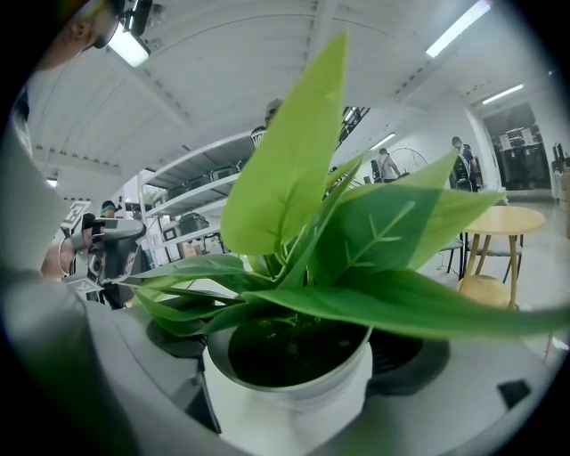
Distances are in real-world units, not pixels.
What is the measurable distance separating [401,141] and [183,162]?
556.6 centimetres

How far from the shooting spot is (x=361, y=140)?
3.93 meters

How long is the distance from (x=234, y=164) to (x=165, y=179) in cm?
108.7

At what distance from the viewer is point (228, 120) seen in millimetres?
1866

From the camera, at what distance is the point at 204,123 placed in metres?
1.74

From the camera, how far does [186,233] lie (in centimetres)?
146.1

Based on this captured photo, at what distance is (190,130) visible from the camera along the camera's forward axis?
67.97 inches

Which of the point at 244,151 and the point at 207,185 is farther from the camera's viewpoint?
the point at 244,151

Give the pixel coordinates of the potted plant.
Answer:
[289,393]

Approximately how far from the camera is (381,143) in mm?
3600

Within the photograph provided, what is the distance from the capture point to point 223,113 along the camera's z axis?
1715 millimetres

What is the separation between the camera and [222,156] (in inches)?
59.10

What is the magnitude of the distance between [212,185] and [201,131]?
1614mm

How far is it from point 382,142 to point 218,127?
485.9 centimetres

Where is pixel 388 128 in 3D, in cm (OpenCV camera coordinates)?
(322.1, -320.7, 306.9)

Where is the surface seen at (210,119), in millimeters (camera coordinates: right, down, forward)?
(-1295, -1866, 1731)
